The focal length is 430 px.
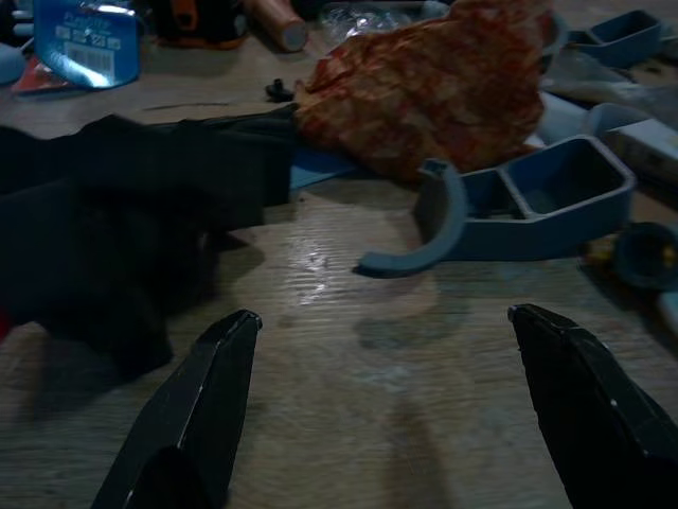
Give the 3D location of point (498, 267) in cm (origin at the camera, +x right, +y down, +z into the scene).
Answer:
(7.5, 0.6, 21.1)

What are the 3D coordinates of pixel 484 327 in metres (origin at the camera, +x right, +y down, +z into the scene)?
(0.061, 0.031, 0.187)

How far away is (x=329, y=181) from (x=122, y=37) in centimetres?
24.4

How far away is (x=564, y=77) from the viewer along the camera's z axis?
13.36 inches

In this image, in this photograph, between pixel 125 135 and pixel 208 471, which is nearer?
pixel 208 471

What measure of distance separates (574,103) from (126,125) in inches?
13.12

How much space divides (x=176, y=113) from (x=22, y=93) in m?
0.140

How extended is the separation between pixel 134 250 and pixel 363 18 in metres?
0.411

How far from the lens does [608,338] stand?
18.2cm

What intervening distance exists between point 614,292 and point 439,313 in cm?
8.4

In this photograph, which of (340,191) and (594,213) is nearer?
(594,213)

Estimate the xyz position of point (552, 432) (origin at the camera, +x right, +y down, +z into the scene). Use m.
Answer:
(0.042, 0.036, 0.088)

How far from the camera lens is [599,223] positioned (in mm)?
199

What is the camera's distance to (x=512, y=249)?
0.681 ft

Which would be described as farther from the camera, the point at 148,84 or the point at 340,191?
the point at 148,84

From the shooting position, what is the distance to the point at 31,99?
1.106ft

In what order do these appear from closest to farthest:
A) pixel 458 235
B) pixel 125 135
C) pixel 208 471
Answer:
1. pixel 208 471
2. pixel 125 135
3. pixel 458 235

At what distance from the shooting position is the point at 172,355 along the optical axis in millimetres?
171

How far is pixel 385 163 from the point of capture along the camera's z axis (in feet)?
0.828

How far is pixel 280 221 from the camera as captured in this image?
0.236 m

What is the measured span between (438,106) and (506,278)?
4.02 inches

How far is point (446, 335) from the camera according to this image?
18.4 cm

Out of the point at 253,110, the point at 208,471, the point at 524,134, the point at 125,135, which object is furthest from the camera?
the point at 253,110
